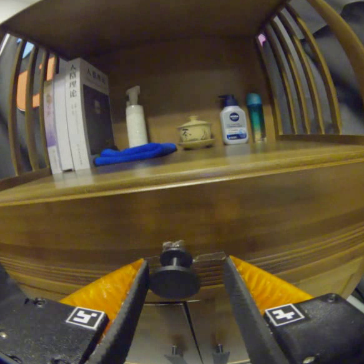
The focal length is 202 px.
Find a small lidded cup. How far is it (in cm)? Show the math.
Position in the image: (194, 132)
Edges: (179, 134), (211, 130)
Apparent size = sqrt((211 - 179)**2 + (134 - 130)**2) = 32 px
True size ~ 8.0 cm
Distance = focal length * true size / apparent size = 202 * 8.0 / 32 = 50.5 cm
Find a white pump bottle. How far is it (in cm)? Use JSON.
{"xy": [136, 118], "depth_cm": 47.0}
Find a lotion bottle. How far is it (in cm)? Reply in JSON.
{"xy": [233, 121], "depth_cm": 49.1}
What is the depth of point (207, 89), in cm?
52.0
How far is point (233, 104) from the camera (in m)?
0.491
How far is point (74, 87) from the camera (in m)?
0.325
